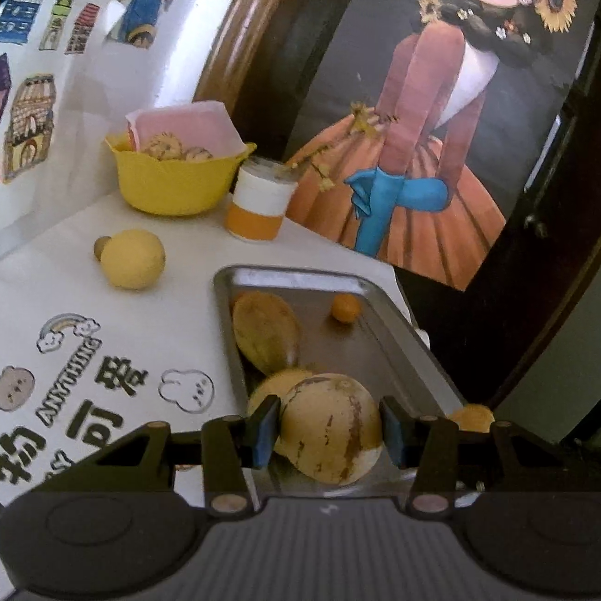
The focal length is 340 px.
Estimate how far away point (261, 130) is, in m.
0.68
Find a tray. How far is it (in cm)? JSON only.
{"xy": [379, 351], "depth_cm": 34.5}
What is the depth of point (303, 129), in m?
0.68
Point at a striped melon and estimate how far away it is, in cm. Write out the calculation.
Position in the image: (330, 418)
Endpoints: (280, 429), (381, 429)
Span in the image = 381 − 280 = 101 px
True span ≈ 3.9 cm
Distance = focal length × true span ÷ span in the image = 340 × 3.9 ÷ 101 = 13.1 cm
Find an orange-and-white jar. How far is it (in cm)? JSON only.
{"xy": [263, 191], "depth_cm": 41.1}
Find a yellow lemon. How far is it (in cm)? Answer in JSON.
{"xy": [132, 259], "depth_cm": 25.4}
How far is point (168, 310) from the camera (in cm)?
28.2
